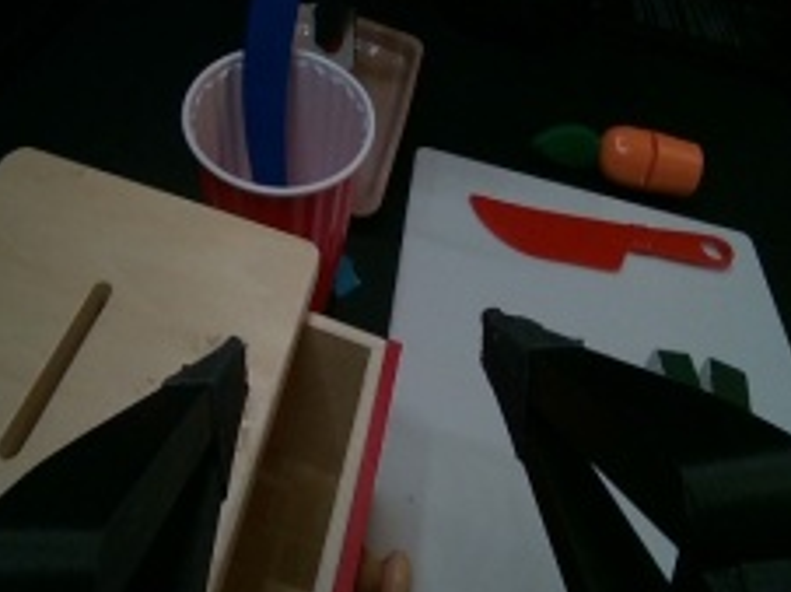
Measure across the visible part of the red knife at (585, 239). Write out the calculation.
Actual size ≈ 17.6 cm
Edges: (484, 222), (729, 264)
Size in the image = √((729 - 484)² + (264 - 222)²) = 249 px
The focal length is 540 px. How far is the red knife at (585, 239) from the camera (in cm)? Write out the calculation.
Depth = focal length · actual size / size in the image = 540 · 17.6 / 249 = 38.2 cm
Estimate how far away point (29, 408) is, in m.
0.17
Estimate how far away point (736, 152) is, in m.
0.47
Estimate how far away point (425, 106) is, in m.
0.47
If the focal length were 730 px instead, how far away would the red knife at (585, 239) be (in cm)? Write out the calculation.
Depth = focal length · actual size / size in the image = 730 · 17.6 / 249 = 51.6 cm
